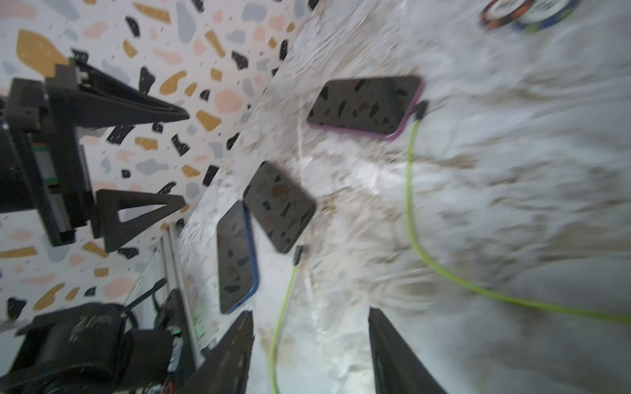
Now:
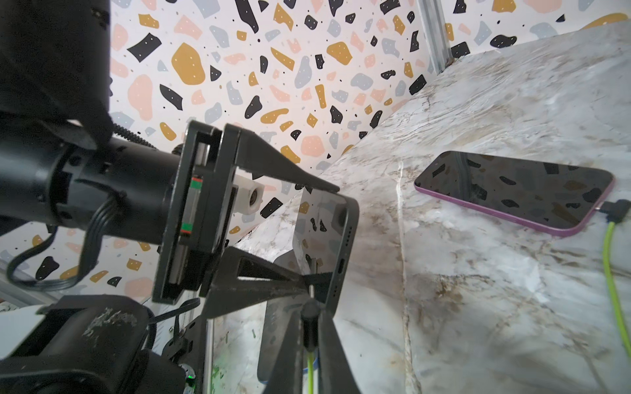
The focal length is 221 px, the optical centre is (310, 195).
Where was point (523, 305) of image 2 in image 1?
[366, 200]
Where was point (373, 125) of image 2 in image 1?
[282, 59]
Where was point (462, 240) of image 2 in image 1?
[338, 163]
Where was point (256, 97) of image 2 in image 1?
[143, 68]
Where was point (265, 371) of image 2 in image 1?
[224, 306]
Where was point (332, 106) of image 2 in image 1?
[233, 51]
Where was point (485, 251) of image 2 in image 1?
[350, 166]
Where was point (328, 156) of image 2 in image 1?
[248, 106]
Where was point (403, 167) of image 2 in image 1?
[302, 105]
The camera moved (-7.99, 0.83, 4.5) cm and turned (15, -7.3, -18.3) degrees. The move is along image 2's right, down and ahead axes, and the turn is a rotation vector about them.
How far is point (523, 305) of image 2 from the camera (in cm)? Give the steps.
Same point in image 1: (366, 200)
Lens distortion: small, but non-square pixels can throw off triangulation
Depth ~ 15.4 cm
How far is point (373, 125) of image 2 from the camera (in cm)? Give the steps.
Same point in image 1: (282, 59)
Lens distortion: small, but non-square pixels can throw off triangulation
Depth ~ 58.8 cm
